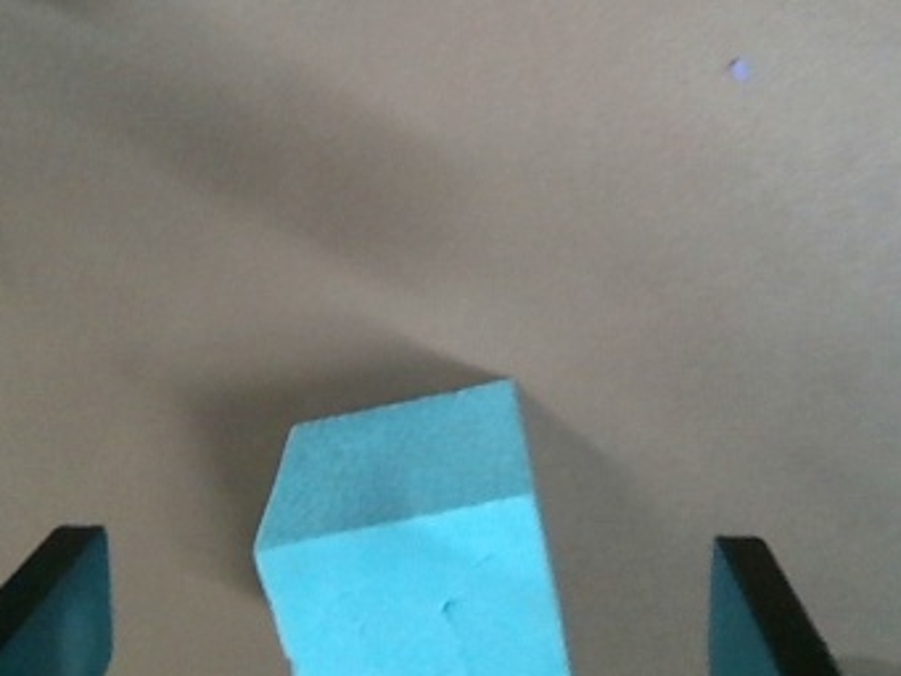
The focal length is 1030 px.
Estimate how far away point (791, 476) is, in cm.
27.1
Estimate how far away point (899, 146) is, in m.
0.250
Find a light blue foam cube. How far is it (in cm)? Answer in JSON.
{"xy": [400, 545], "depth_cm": 20.8}
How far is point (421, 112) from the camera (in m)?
0.244
